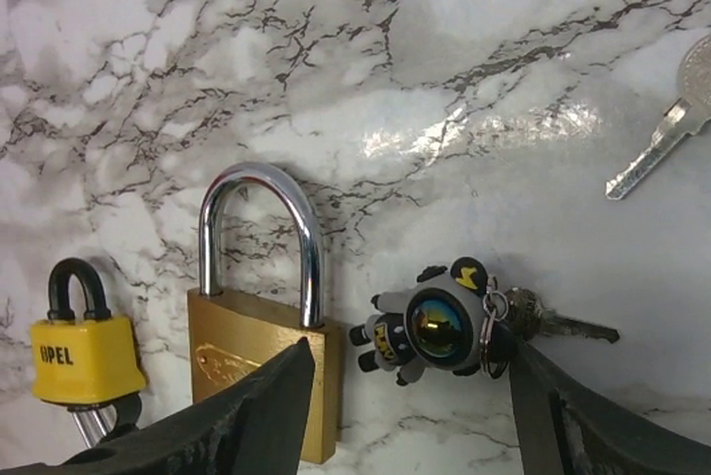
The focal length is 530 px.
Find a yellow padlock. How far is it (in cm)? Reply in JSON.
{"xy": [84, 359], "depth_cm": 22.1}
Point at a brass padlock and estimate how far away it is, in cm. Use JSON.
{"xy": [238, 329], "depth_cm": 18.3}
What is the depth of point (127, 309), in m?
0.240
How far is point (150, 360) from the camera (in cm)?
24.0
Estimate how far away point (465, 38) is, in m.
0.140
